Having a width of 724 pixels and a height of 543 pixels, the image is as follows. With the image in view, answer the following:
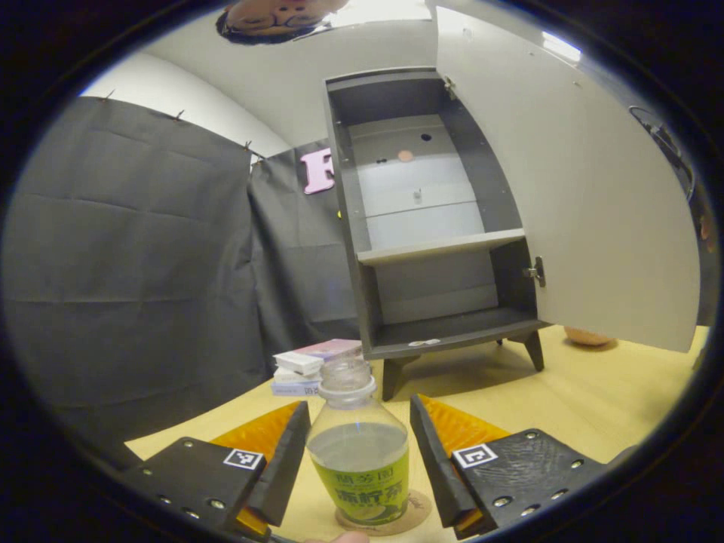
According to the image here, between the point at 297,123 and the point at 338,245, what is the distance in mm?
2522

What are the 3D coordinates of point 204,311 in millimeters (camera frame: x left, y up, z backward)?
(708, -204, -903)

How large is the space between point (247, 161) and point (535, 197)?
5.579 feet

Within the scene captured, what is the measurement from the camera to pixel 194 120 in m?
1.240

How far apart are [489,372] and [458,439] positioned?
1.863 ft

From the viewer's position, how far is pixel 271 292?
1.182 m

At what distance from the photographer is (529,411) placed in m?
0.289

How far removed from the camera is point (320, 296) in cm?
113.5

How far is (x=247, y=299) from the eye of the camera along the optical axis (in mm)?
1118

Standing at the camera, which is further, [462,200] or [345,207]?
[462,200]

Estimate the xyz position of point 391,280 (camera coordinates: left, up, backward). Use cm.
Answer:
(-9.4, -3.2, -77.3)

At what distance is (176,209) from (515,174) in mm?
1290

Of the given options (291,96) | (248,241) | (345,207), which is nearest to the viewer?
(345,207)

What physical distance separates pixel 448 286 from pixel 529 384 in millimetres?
437

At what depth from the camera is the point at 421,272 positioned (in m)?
0.760

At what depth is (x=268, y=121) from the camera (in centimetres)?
233.6

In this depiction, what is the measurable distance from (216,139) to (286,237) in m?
0.946

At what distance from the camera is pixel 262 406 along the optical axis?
49.0cm

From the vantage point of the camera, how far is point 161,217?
2.557 feet

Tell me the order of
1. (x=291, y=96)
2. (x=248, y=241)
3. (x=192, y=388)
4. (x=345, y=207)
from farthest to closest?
(x=291, y=96)
(x=248, y=241)
(x=192, y=388)
(x=345, y=207)

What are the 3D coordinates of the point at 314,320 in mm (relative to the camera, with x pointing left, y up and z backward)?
(230, -271, -1125)

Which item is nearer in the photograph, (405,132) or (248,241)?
(405,132)

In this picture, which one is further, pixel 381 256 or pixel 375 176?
pixel 375 176
